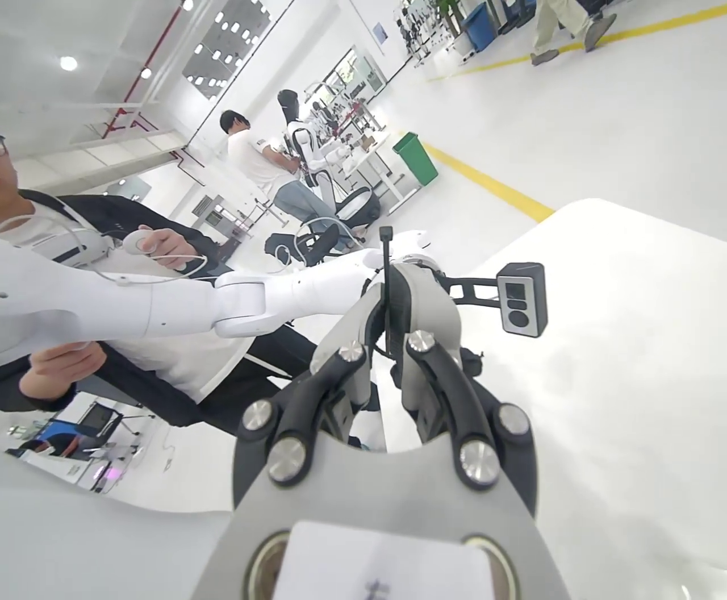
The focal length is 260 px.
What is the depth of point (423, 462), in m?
0.060
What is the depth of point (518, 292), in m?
0.238
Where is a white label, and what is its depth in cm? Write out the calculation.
Pixel: (387, 560)
Edge pixels: (283, 560), (490, 560)
Span in the image = 490 - 283 = 207 px
Physical span: about 3.9 cm
Depth = focal length * physical span / span in the image = 260 * 3.9 / 207 = 4.9 cm
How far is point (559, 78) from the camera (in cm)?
227.8
